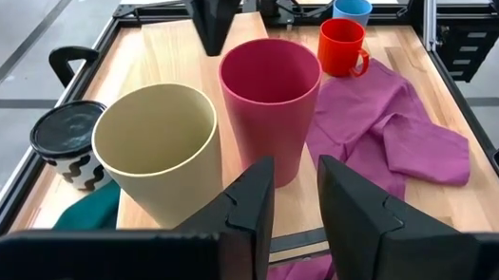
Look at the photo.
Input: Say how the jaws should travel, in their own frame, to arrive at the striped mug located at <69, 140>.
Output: 27.9 cm to the left, 11.2 cm down, 27.0 cm forward
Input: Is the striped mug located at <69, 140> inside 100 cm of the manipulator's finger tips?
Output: Yes
